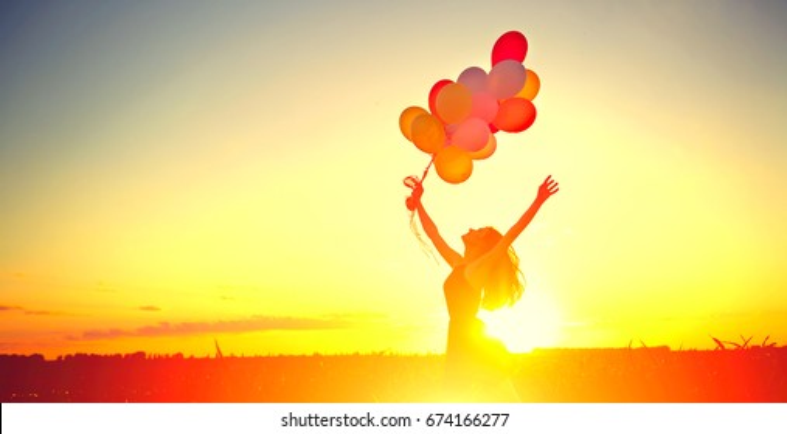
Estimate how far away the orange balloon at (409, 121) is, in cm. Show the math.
Edges: (423, 108), (403, 136)
Physical size ≈ 32.8 cm
Size in the image = √((423 − 403)² + (136 − 108)²) = 34 px
Focal length ≈ 770 px
Distance = focal length × physical size ÷ size in the image = 770 × 32.8 ÷ 34 = 742.8 cm
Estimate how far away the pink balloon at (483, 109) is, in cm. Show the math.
Edges: (487, 92), (487, 123)
Physical size ≈ 28.5 cm
Size in the image = 123 − 92 = 31 px
Distance = focal length × physical size ÷ size in the image = 770 × 28.5 ÷ 31 = 707.9 cm
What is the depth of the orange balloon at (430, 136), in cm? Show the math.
Edges: (428, 114), (428, 154)
Physical size ≈ 36.5 cm
Size in the image = 154 − 114 = 40 px
Distance = focal length × physical size ÷ size in the image = 770 × 36.5 ÷ 40 = 702.6 cm
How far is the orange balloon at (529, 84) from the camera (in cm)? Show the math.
Edges: (534, 71), (523, 98)
Physical size ≈ 28.3 cm
Size in the image = √((534 − 523)² + (98 − 71)²) = 29 px
Distance = focal length × physical size ÷ size in the image = 770 × 28.3 ÷ 29 = 751.4 cm
